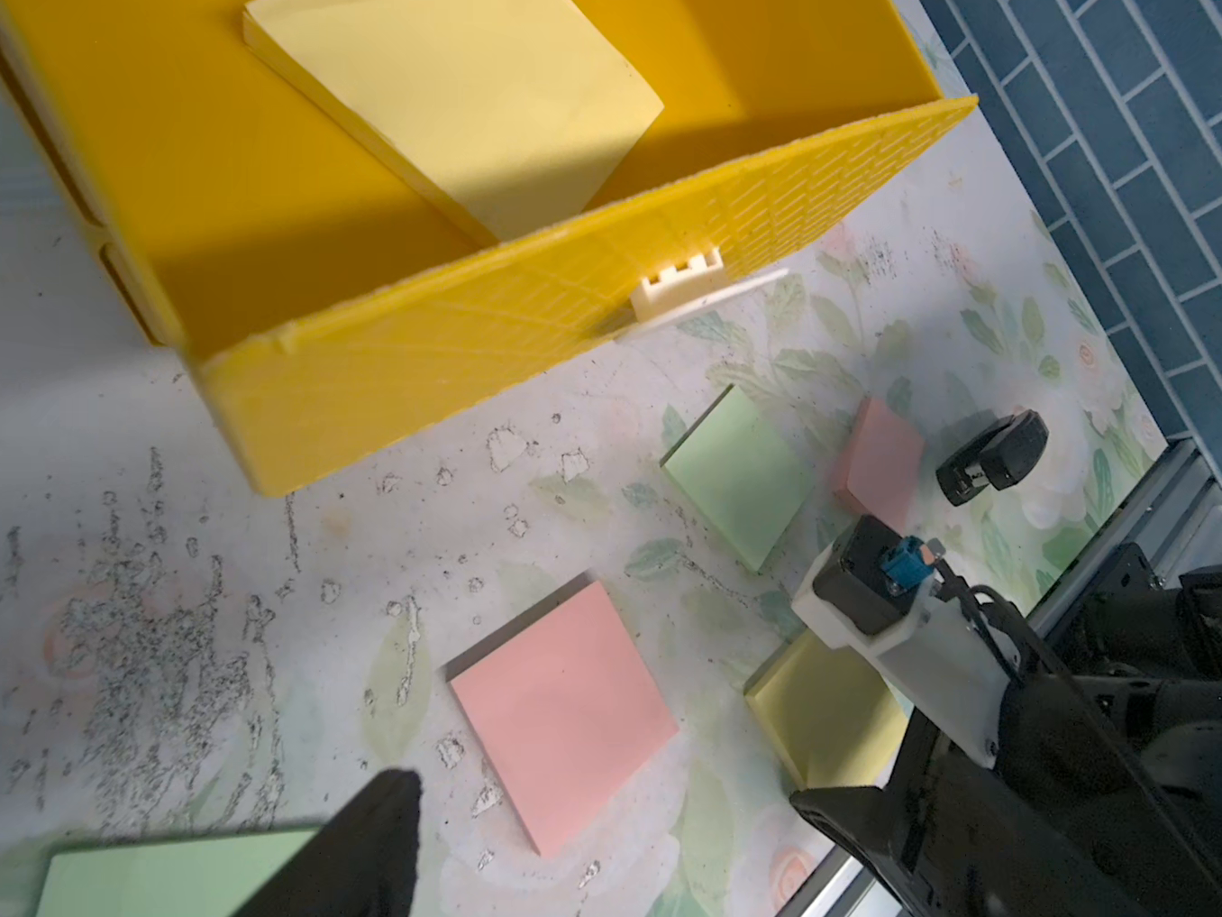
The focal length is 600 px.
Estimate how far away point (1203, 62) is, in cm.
54.9
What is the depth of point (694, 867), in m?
0.282
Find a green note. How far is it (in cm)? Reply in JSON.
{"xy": [733, 463], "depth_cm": 36.0}
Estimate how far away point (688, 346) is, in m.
0.370
